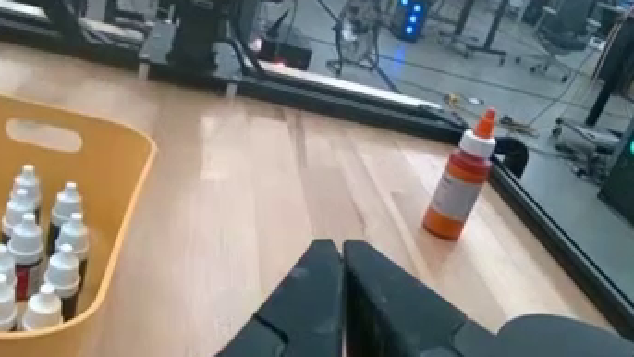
The spot at <230, 130> appears at a camera distance of 62.9cm.
The scene depth at the spot at <623, 158> is 308.0cm.
The distance from the spot at <623, 158> to the spot at <230, 130> is 293.0cm.
Taking depth into account, the spot at <570, 341> and the spot at <145, 263> are 28.1cm apart.
Of the spot at <357, 39> and the spot at <570, 341>, the one in front from the camera's view is the spot at <570, 341>.
Seen from the camera, the spot at <145, 263> lies at a depth of 38.1cm.
